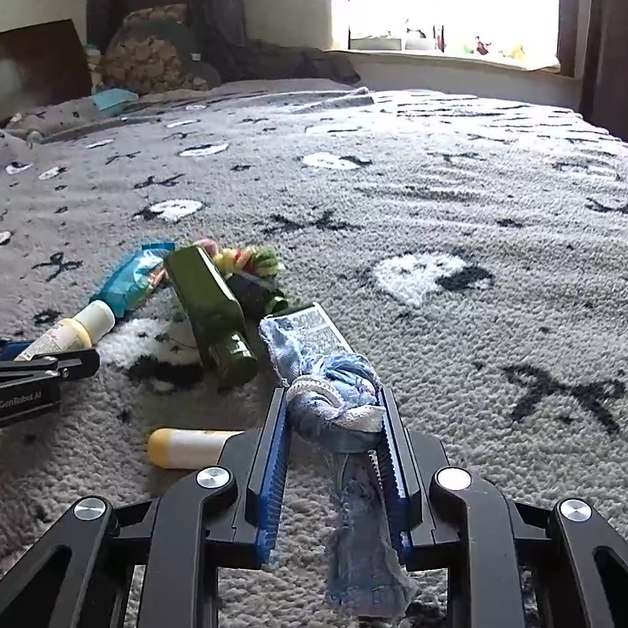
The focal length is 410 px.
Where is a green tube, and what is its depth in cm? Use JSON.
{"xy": [213, 311], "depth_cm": 22.8}
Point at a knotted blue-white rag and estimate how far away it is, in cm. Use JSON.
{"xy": [330, 394], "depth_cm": 11.6}
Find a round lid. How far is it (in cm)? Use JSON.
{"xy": [98, 319], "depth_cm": 25.9}
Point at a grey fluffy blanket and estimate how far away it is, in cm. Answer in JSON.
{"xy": [563, 313], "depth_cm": 27.2}
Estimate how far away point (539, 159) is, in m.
0.545
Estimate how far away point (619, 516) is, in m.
0.140
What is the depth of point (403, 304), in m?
0.289
